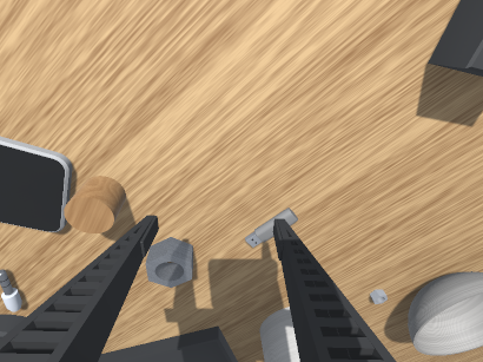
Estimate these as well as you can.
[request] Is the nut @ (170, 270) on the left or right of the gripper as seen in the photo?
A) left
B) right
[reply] A
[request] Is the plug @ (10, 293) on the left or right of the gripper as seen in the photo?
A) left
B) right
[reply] A
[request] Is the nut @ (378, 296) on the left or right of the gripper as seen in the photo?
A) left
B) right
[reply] B
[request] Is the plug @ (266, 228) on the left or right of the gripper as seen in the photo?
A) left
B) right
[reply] B
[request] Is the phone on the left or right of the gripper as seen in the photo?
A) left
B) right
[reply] A
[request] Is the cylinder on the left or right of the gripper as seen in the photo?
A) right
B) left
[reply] B
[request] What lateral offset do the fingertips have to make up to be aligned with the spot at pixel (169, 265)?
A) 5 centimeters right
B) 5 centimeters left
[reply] B
